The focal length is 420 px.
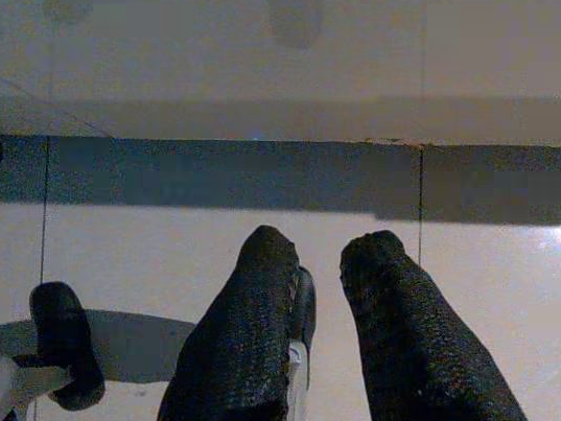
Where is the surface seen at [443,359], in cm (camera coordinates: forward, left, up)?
(6.1, -2.4, -2.2)

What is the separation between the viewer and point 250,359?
6.1cm

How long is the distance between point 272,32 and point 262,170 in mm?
345

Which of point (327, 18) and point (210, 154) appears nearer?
point (327, 18)

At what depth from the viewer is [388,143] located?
538 millimetres

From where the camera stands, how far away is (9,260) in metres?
0.628

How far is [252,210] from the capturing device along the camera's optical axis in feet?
1.952

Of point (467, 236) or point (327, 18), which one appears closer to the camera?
point (327, 18)

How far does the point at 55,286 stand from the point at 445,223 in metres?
0.570

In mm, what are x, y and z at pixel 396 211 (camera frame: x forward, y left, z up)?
(579, -163, -1)

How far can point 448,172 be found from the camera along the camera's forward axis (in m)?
0.579

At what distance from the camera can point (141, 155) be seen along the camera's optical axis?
2.029ft

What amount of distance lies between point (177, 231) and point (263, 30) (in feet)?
1.322

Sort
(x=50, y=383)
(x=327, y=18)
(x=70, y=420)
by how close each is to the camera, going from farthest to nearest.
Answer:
(x=70, y=420) > (x=50, y=383) > (x=327, y=18)

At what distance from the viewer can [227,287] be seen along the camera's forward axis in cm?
7.5

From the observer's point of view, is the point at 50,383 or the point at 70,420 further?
the point at 70,420

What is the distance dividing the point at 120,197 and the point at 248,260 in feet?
1.910

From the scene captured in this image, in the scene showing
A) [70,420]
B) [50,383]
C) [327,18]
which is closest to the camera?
[327,18]

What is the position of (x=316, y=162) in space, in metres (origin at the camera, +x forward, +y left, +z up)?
(0.591, -0.051, 0.068)

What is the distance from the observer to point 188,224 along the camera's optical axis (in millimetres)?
605

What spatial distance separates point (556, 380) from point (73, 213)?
2.380 feet

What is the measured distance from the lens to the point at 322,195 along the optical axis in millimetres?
587
